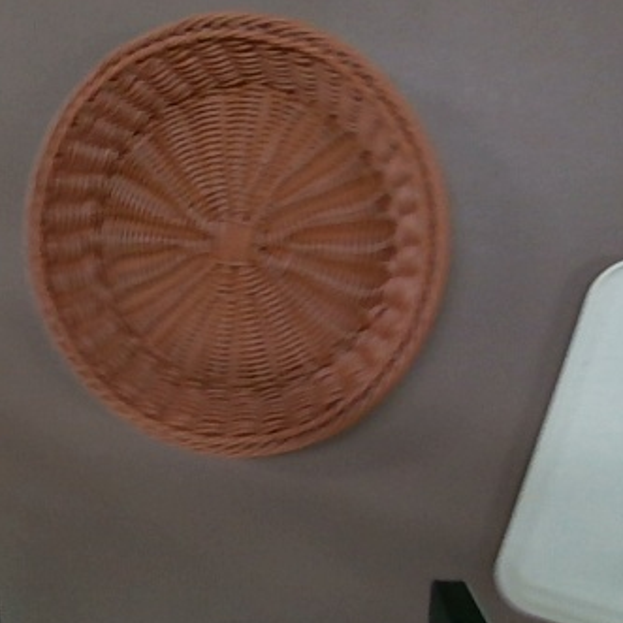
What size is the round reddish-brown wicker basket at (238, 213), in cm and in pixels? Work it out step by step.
True span: about 29.0 cm
Opposite edges: (238, 14), (238, 454)
Span in the image = 454 - 14 = 440 px
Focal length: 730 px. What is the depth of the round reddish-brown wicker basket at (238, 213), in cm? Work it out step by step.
Distance from the camera = focal length * true span / span in the image = 730 * 29.0 / 440 = 48.1 cm
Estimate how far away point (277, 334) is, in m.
0.53
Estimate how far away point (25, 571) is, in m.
0.62
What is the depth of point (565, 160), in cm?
48.7
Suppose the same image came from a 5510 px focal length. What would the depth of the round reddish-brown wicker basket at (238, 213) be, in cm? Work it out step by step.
Distance from the camera = focal length * true span / span in the image = 5510 * 29.0 / 440 = 363.2 cm
